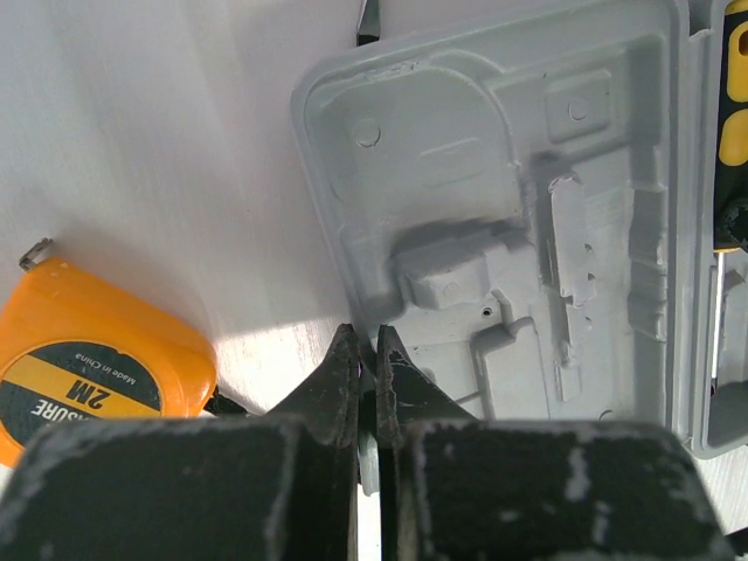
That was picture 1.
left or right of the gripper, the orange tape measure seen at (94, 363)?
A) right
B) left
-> B)
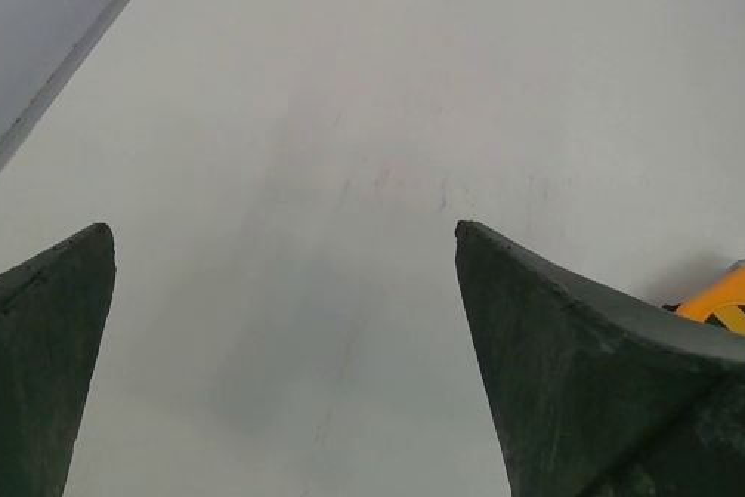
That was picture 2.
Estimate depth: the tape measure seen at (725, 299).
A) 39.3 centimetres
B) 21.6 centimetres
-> B)
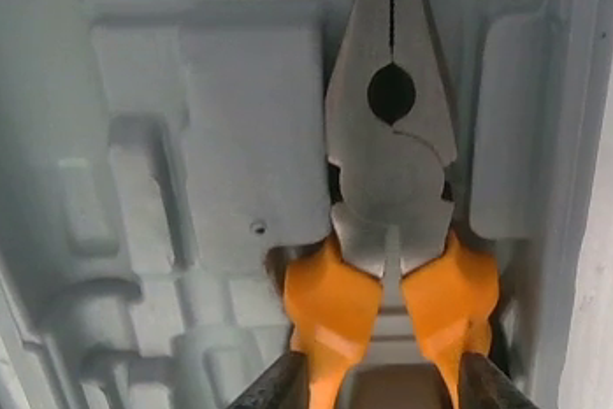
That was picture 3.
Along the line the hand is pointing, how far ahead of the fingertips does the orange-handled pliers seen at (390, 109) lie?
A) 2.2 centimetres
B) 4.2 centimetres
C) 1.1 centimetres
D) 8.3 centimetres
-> A)
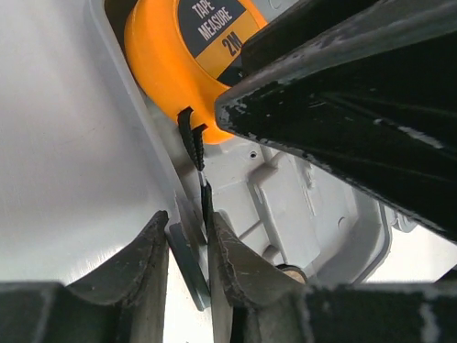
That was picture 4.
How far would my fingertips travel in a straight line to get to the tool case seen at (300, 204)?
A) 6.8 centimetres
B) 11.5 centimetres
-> A)
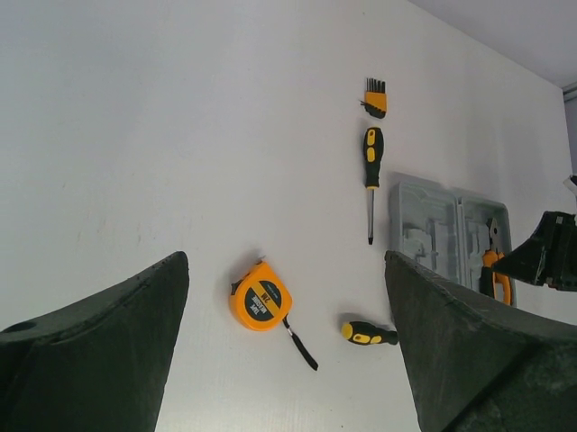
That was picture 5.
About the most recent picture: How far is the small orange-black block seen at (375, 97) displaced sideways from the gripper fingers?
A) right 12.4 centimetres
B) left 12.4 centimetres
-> A)
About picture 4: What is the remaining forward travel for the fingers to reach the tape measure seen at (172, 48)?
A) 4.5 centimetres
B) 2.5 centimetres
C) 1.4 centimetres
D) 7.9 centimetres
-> B)
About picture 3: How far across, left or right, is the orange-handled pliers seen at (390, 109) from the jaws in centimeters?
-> Right 0.2 centimetres.
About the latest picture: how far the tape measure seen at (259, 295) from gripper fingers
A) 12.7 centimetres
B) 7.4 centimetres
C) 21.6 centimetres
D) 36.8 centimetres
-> C)
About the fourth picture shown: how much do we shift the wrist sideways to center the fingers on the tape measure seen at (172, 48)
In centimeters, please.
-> Left 0.4 centimetres.
